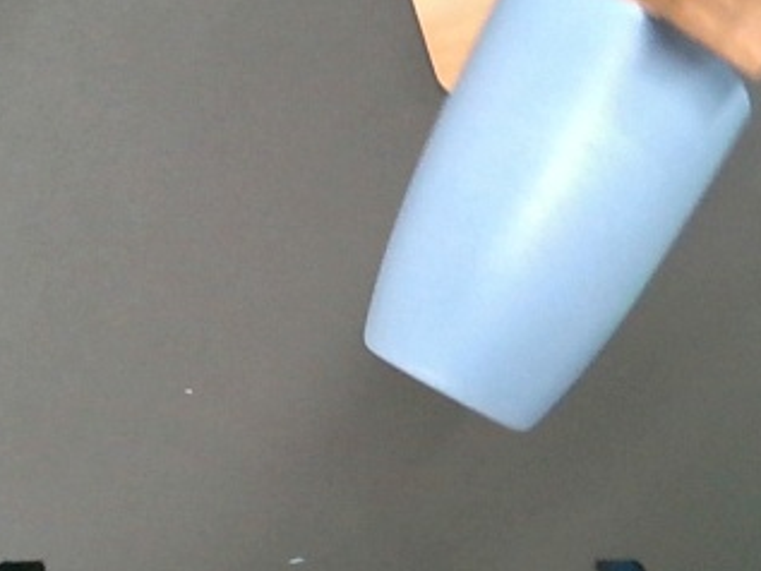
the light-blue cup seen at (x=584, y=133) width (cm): 6.8
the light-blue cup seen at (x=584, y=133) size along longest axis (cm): 10.5
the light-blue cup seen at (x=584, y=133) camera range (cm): 22.3
